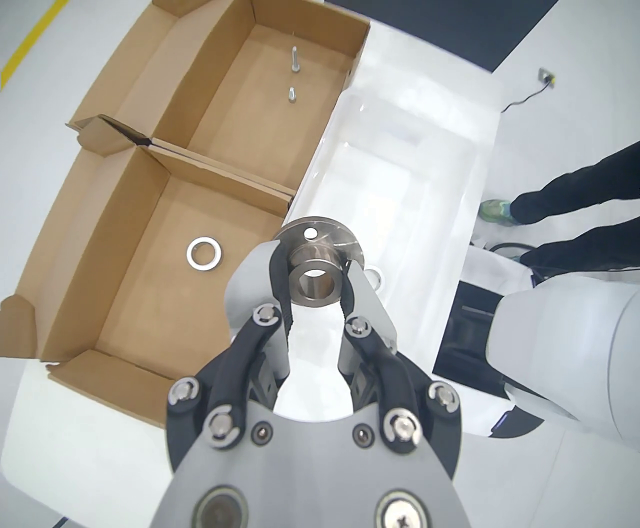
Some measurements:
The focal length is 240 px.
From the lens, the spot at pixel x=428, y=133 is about 32.0 centimetres away.
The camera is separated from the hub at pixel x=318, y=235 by 13.4 centimetres.
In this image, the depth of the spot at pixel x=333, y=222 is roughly 13.3 centimetres.
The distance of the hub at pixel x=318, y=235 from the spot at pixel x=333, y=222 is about 1.1 centimetres.
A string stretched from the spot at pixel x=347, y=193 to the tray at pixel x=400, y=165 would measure 10.5 centimetres.
